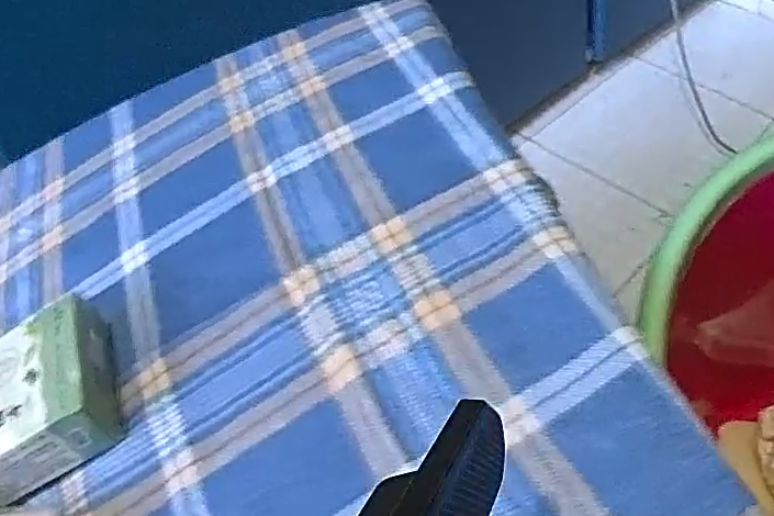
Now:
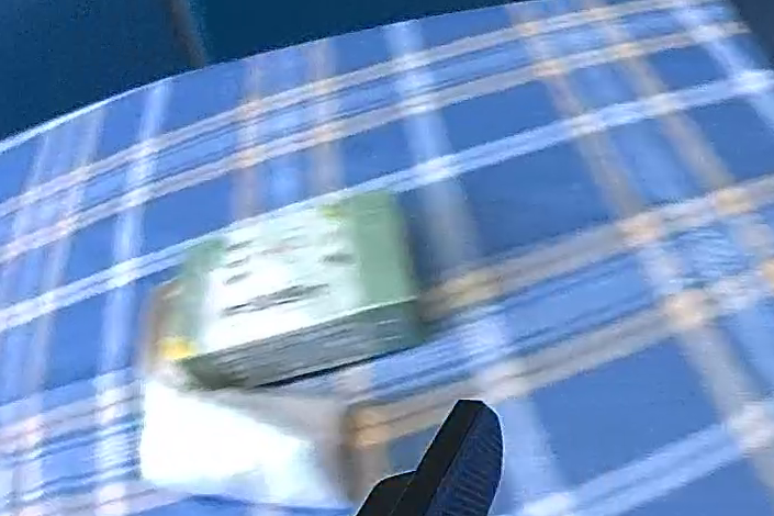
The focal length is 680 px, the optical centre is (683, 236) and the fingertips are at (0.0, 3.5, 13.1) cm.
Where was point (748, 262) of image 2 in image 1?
[404, 301]
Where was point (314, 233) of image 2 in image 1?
[19, 352]
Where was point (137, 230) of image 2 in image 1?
out of view
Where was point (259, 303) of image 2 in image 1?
out of view
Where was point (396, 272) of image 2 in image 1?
[72, 382]
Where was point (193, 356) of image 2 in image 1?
out of view
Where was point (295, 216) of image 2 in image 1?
[6, 337]
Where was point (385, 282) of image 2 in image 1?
[63, 393]
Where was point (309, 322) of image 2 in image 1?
[15, 442]
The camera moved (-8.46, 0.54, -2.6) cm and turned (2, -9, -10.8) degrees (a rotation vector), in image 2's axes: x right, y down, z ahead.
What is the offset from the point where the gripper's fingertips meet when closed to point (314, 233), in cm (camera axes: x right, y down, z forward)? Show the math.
Same point in image 1: (19, 352)
Lens distortion: too large to triangulate
Estimated depth ≈ 20.6 cm
Right of the camera ≈ -12.5 cm
Down from the camera ≈ -0.1 cm
Offset = (right, down, depth) - fingertips = (-12.5, -0.1, 20.6) - (0.0, 3.5, 13.1) = (-12.5, -3.6, 7.5) cm
Is that point where the fingertips would close? no
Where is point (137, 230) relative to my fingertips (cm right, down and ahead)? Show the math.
Same point in image 1: out of view, so can't triangulate
Estimated depth ≈ 23.1 cm
Right of the camera ≈ -24.4 cm
Down from the camera ≈ -0.3 cm
Offset = (right, down, depth) - fingertips = (-24.4, -0.3, 23.1) - (0.0, 3.5, 13.1) = (-24.4, -3.8, 10.0) cm
Is that point where the fingertips would close? no
